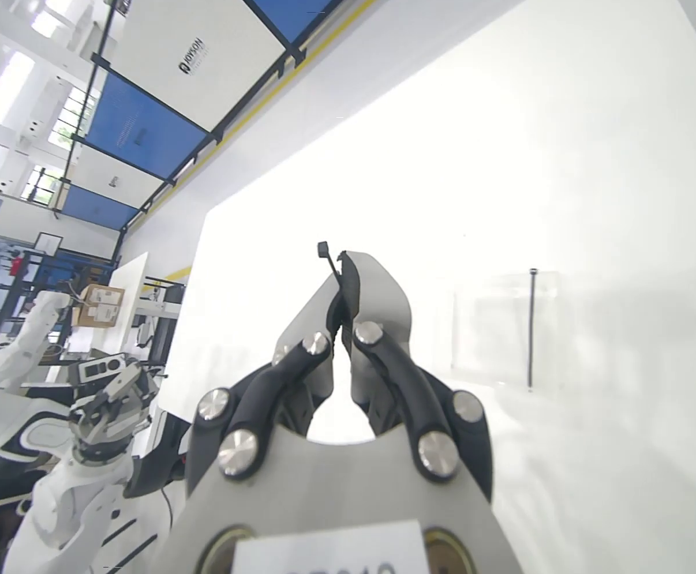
Query: Can you tell how far the white label at 326,560 is from the camera? (Unit: inches) Just the number.
Result: 1.9
Query: Compute the depth of the spot at pixel 115,301 in camera coordinates. (Unit: inches) Just the number.
Result: 63.4
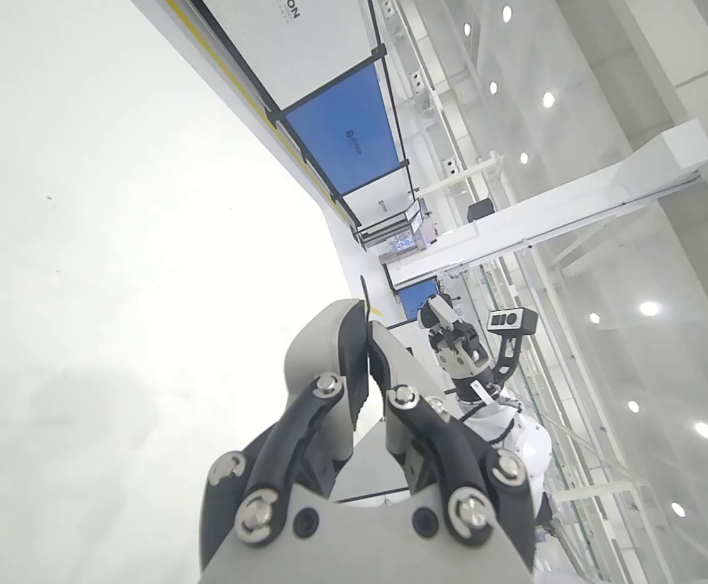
Query: Can you tell how far the spot at pixel 145,350 is from the camera? (Unit: inches) Just the number.
Result: 8.0
Query: Compute the depth of the spot at pixel 312,235 in camera coordinates. (Unit: inches) Just the number.
Result: 25.0
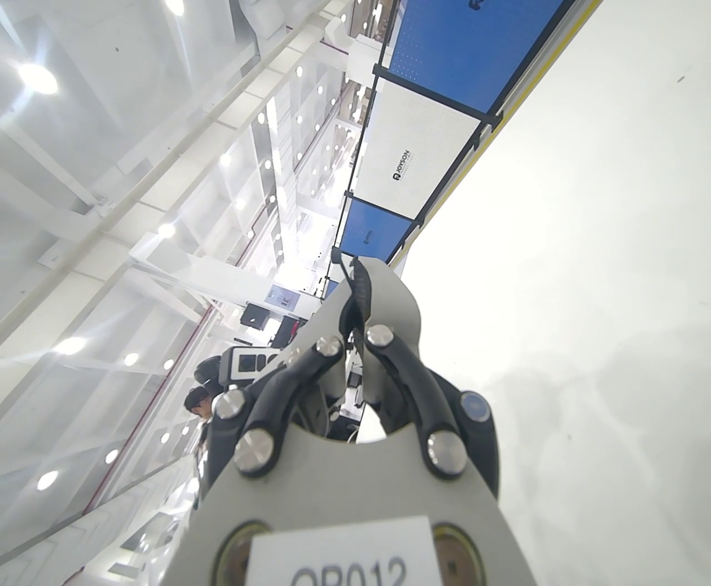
Query: Can you tell how far the spot at pixel 597,84 is from the camera? (Unit: inches) Just the number.
Result: 9.3
Query: Compute the depth of the spot at pixel 576,19 in camera coordinates. (Unit: inches) Just the number.
Result: 54.5
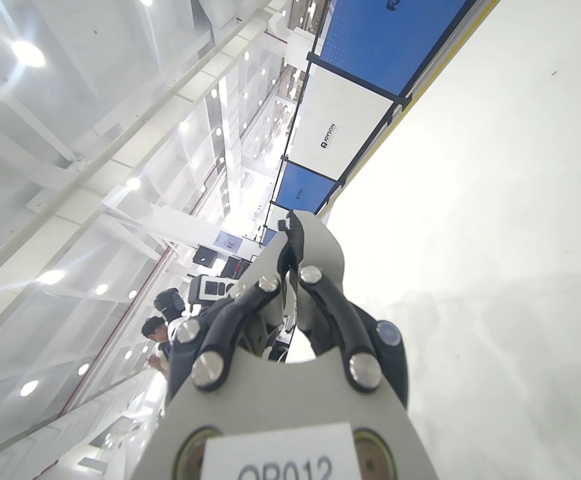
Query: Can you tell how far the spot at pixel 152,198 is from the camera? (Unit: inches) Just the number.
Result: 163.8
Query: Compute the depth of the spot at pixel 80,316 in camera coordinates. (Unit: inches) Just the number.
Result: 147.7
